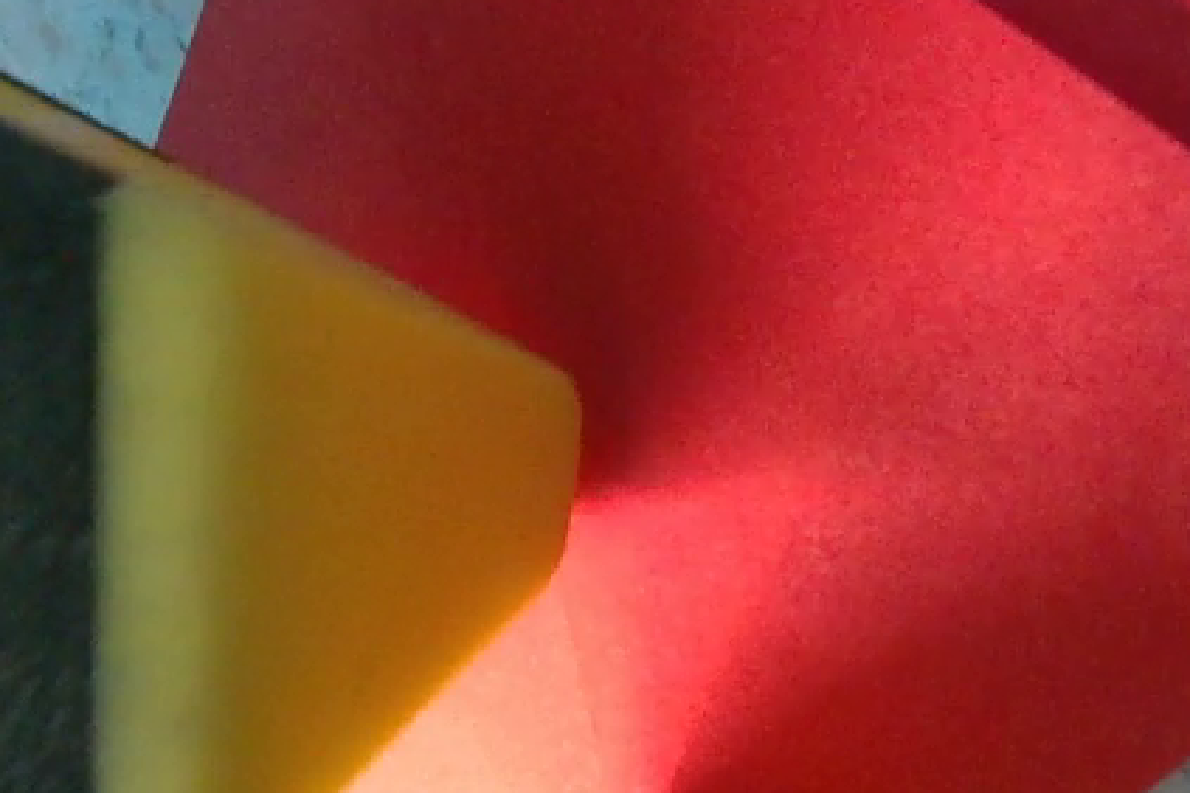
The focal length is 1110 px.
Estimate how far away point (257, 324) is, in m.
0.044
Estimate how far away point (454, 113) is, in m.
0.084
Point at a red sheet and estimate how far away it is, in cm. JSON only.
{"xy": [1011, 456], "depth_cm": 7.0}
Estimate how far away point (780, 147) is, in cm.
7.2
